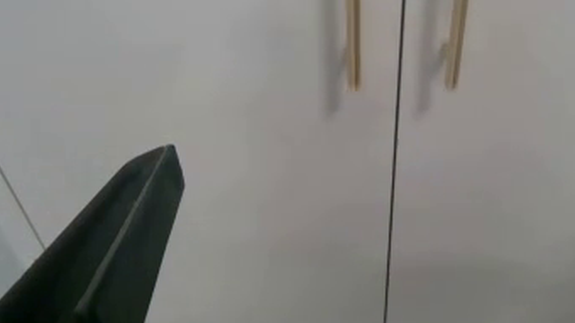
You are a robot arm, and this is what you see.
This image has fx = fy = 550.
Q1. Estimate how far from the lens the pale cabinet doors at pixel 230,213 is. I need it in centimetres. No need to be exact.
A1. 59 cm

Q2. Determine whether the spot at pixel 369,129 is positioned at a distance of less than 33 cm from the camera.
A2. nope

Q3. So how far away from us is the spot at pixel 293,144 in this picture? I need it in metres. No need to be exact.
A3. 0.53 m

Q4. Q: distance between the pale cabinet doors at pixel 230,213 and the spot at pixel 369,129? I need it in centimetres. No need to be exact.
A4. 18 cm

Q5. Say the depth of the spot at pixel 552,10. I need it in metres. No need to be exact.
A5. 0.42 m

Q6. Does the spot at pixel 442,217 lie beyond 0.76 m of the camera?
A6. nope

